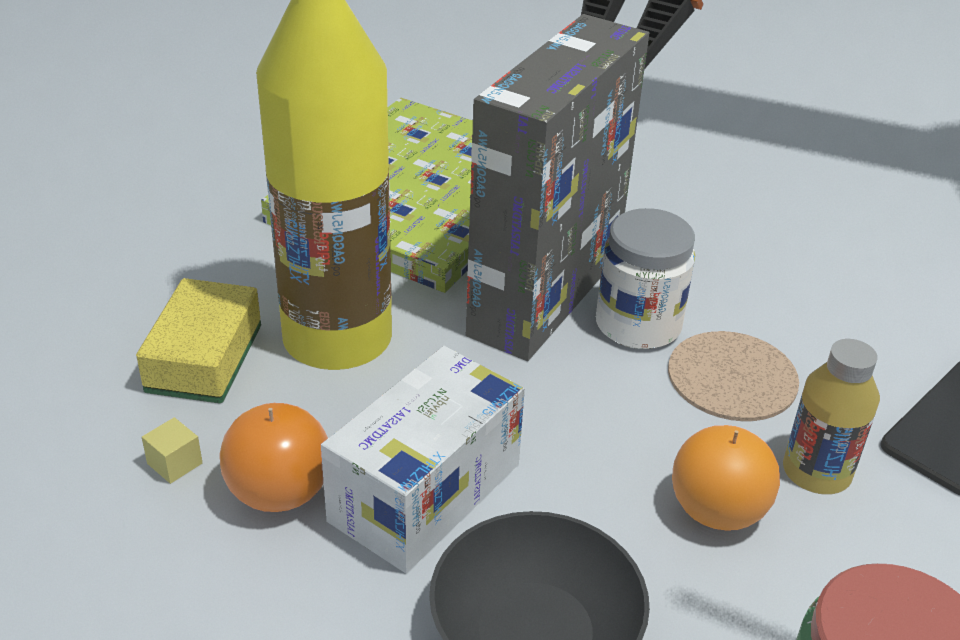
Q1. how far away is the bottle at column 833, row 419 from the camera in this shot
I need it in cm. Roughly is fine.
A1. ~77 centimetres

Q2. what is distance of the jar at column 645, row 278 to the camera
I need it in cm. Roughly is fine.
A2. ~87 centimetres

Q3. Do you think the sponge at column 199, row 341 or the box at column 422, row 456 is closer to the camera?
A3. the box

Q4. Would the spot at column 469, row 615 be more than 40 centimetres from the camera in this shot?
A4. yes

